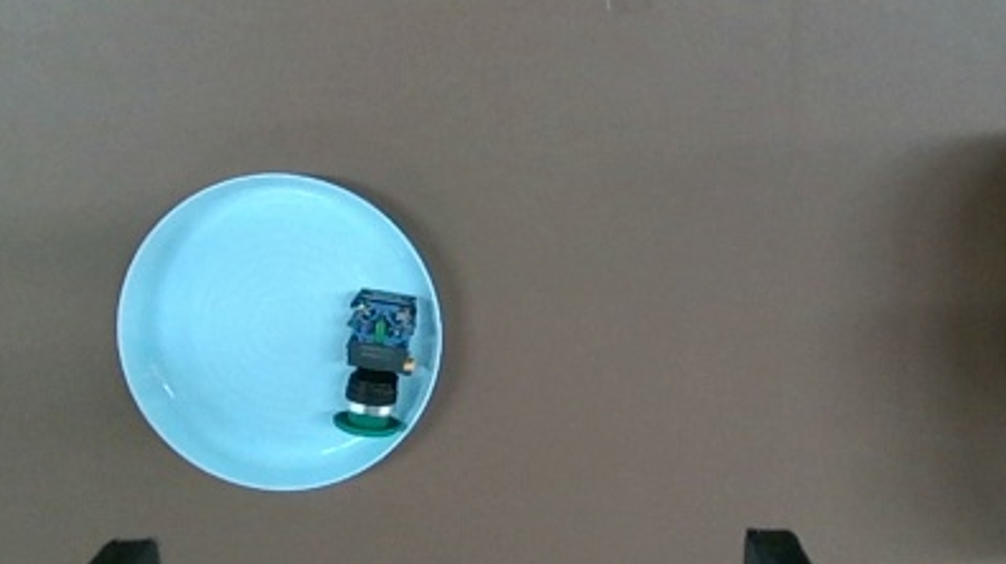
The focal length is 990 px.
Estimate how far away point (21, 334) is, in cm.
57.9
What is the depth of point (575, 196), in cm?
56.6
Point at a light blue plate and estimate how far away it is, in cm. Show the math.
Position in the image: (245, 280)
Endpoints: (118, 332), (440, 332)
Size in pixels = 440 - 118 = 322 px
True size ≈ 18.5 cm
Distance from the camera = focal length · true size / size in pixels = 990 · 18.5 / 322 = 56.9 cm
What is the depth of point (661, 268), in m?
0.570
